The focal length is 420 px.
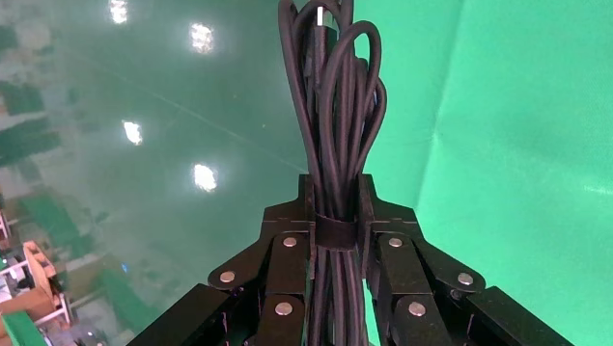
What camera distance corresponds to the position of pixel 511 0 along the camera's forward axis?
0.955 feet

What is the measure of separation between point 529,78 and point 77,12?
683mm

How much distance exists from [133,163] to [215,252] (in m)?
0.228

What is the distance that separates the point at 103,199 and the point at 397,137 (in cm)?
73.1

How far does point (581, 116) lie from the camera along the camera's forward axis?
0.943 ft

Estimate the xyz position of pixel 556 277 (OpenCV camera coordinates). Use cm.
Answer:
(20.4, 8.5, 33.6)

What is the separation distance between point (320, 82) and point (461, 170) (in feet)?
0.812

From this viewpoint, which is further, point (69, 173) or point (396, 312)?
point (69, 173)

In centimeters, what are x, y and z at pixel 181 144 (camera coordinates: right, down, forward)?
(-18.3, -4.2, 62.3)

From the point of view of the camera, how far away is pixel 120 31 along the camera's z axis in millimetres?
625

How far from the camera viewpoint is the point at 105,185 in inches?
34.13

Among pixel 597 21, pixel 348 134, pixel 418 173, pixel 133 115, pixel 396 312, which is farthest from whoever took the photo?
pixel 133 115

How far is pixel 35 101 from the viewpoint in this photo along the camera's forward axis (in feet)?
3.132

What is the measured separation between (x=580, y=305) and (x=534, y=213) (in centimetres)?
8.4

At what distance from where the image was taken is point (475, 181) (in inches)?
13.92

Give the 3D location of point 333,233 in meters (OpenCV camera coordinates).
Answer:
(0.010, 0.022, 0.153)

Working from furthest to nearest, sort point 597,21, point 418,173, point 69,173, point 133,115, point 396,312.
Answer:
point 69,173 > point 133,115 > point 418,173 > point 597,21 > point 396,312

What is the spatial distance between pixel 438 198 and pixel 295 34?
0.272 meters

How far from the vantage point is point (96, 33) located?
67.4 cm

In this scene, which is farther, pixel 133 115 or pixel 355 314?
pixel 133 115

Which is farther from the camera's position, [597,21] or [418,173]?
[418,173]

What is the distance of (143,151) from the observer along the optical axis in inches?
27.95

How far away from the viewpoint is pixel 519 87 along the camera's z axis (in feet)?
1.006
